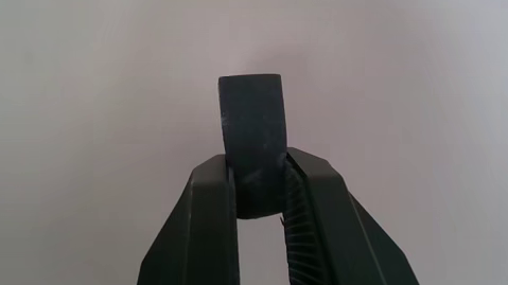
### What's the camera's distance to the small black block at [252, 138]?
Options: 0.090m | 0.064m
0.090m

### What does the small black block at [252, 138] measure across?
0.013m

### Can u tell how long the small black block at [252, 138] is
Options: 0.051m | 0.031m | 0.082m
0.031m

